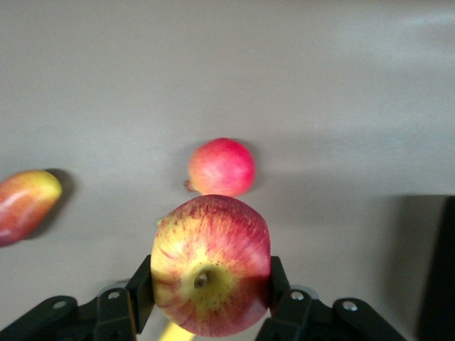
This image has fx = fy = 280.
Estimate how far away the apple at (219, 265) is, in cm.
13.9
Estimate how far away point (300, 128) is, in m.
0.363
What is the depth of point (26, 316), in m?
0.099
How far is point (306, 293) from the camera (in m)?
0.115
